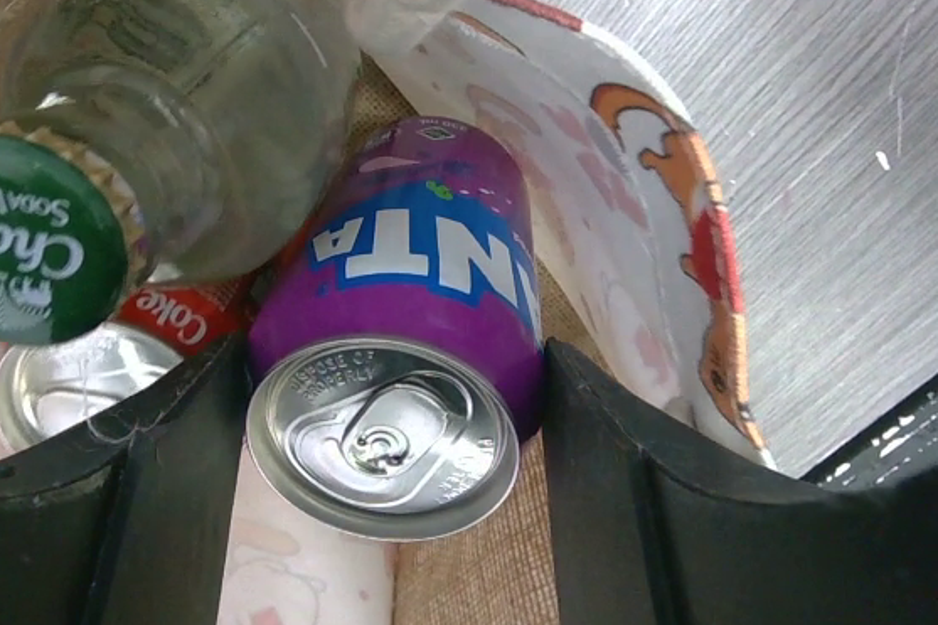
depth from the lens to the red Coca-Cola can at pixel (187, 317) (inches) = 5.9
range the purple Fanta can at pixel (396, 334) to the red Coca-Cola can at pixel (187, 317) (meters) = 0.056
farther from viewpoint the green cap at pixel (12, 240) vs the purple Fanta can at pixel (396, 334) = purple Fanta can
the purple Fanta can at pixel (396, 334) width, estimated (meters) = 0.058
